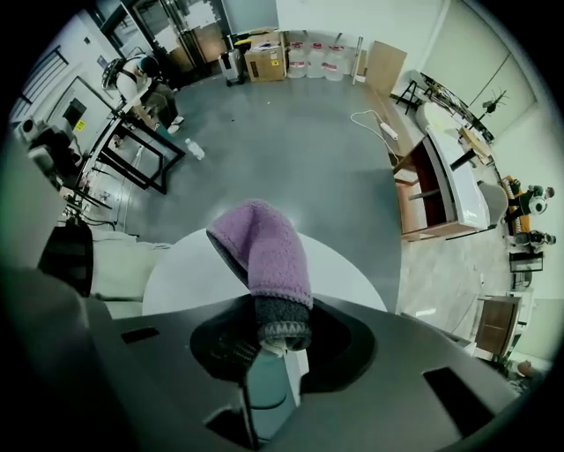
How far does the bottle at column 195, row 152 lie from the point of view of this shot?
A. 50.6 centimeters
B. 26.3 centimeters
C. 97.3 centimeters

C. 97.3 centimeters

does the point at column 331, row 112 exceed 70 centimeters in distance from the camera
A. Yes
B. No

A. Yes

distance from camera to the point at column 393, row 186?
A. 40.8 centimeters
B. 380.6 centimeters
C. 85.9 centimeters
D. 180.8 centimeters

C. 85.9 centimeters

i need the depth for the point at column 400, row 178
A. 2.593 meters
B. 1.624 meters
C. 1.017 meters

C. 1.017 meters

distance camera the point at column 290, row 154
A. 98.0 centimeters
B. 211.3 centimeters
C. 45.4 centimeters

A. 98.0 centimeters

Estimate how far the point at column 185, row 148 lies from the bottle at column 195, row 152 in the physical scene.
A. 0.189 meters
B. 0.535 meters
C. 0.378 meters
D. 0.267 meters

C. 0.378 meters

